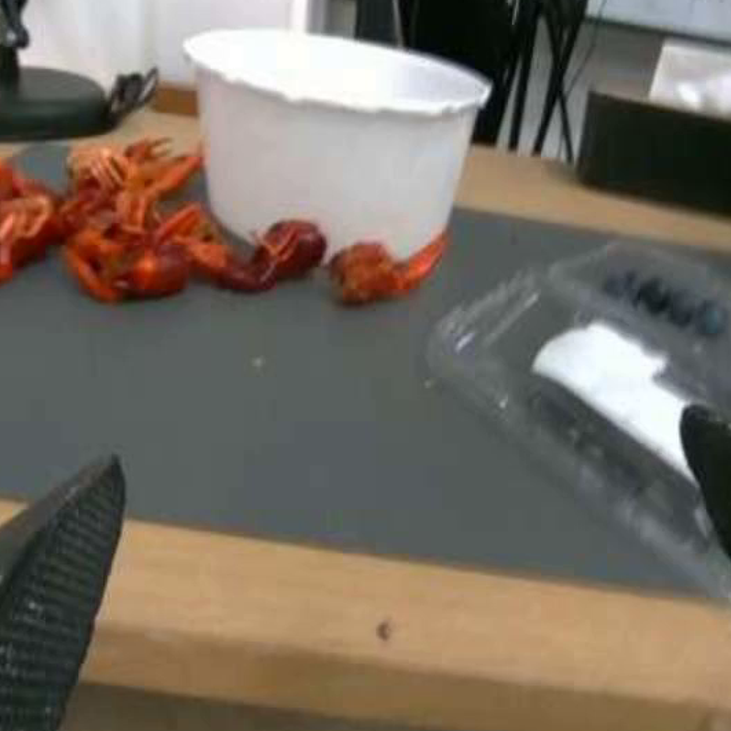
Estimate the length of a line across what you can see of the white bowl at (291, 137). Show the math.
Physical size: about 18.1 cm
Opposite edges: (199, 121), (461, 169)
Size in pixels = sqrt((461 - 199)^2 + (169 - 121)^2) = 266 px
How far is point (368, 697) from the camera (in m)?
0.224
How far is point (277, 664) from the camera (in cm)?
22.2
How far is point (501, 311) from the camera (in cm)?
42.3
